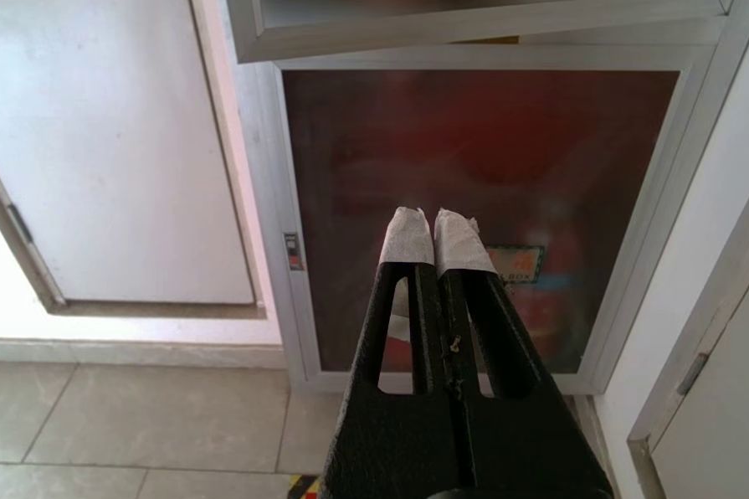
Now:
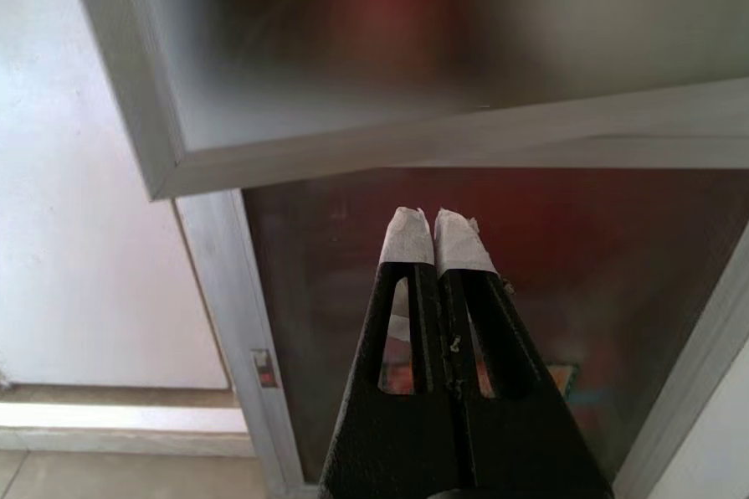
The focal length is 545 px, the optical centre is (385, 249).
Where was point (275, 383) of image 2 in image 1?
[301, 266]
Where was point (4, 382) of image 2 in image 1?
[60, 298]
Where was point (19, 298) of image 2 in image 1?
[82, 216]
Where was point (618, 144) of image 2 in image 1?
[563, 51]
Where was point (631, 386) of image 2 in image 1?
[588, 270]
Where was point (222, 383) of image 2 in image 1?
[248, 299]
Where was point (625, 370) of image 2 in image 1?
[582, 254]
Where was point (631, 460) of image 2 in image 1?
[593, 345]
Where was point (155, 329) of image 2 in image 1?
[195, 245]
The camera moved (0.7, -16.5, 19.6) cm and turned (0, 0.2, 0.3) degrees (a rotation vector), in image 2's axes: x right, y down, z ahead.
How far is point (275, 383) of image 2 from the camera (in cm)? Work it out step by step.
Same point in image 1: (301, 266)
Lens distortion: small
Without the rotation = (301, 266) rotated by (0, -0.2, -0.3) degrees = (299, 266)
Disparity in y = 266 - 383 = -117 px
Pixels from centre = 266 - 249 = 17 px
Depth = (focal length * move down - pixels from centre * move ahead) / disparity = (545 * (-16.5) - 17 * 19.6) / (-117) = (-8992.5 - 333.2) / (-117) = -9325.7 / (-117) = 79.7 cm
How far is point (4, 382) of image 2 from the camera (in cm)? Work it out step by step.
Same point in image 1: (60, 298)
Lens distortion: small
Without the rotation = (60, 298) rotated by (0, -0.2, -0.3) degrees = (58, 300)
Disparity in y = 300 - 382 = -82 px
Pixels from centre = 300 - 249 = 51 px
Depth = (focal length * move down - pixels from centre * move ahead) / disparity = (545 * (-16.5) - 51 * 19.6) / (-82) = (-8992.5 - 999.6) / (-82) = -9992.1 / (-82) = 121.9 cm
